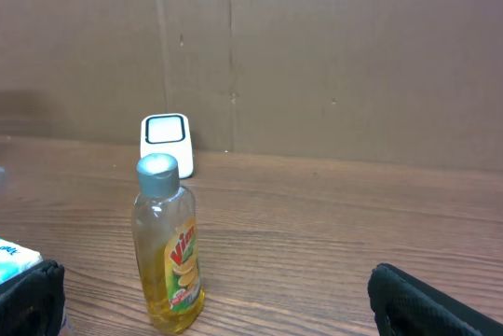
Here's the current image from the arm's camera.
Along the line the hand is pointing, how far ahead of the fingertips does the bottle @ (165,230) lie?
12.0 centimetres
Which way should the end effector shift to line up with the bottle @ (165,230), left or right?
left
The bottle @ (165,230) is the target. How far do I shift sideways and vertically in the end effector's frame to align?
4.7 centimetres to the left, 7.0 centimetres down
